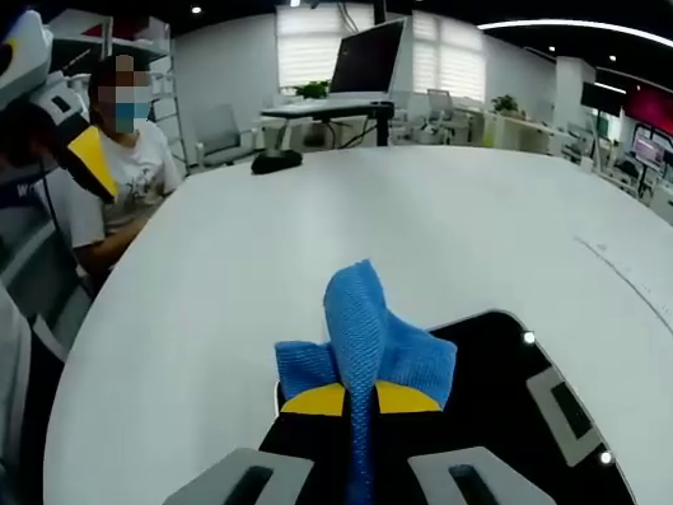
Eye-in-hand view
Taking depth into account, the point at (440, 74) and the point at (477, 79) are 80 cm apart.
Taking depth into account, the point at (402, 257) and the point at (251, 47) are 476 cm apart.
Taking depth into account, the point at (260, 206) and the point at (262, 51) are 455 cm apart.
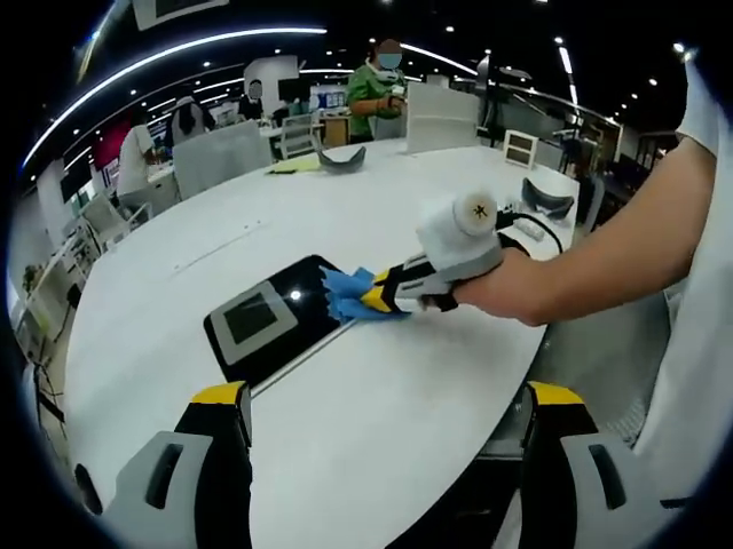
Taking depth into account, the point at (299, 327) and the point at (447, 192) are 57 cm apart.
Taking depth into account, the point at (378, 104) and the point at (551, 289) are 148 cm apart.
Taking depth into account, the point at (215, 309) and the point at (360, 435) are 29 cm apart.
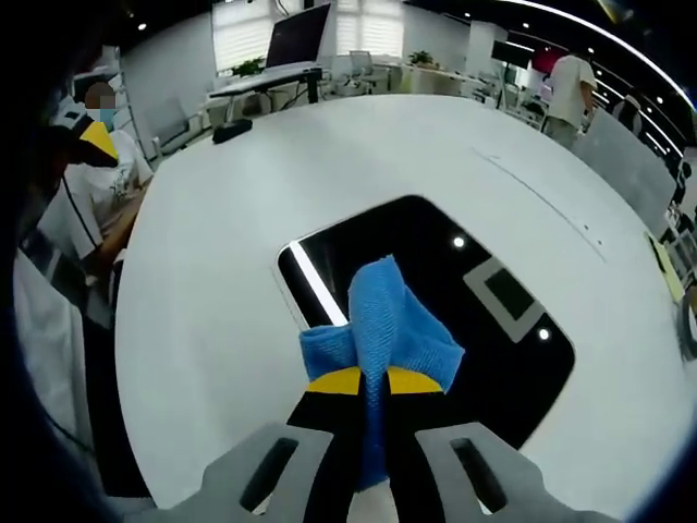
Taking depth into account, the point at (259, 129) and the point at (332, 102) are 24 cm apart.
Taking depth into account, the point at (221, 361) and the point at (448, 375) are 15 cm apart.
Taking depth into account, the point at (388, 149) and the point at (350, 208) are 15 cm apart.
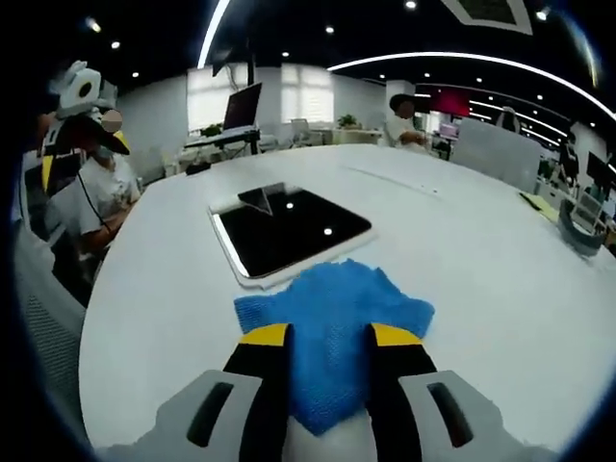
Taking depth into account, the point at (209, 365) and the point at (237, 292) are 7 cm apart.
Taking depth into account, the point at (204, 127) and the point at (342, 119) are 308 cm apart.
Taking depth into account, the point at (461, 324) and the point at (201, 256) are 25 cm apart.
